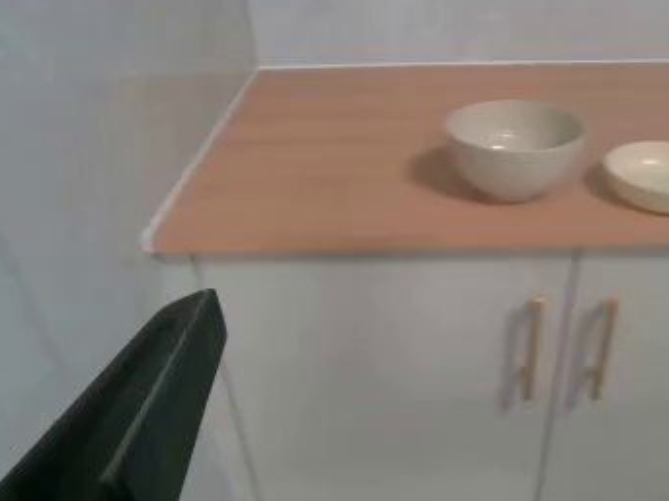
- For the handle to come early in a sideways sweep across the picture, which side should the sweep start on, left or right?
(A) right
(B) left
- A
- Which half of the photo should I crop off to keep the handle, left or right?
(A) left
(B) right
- A
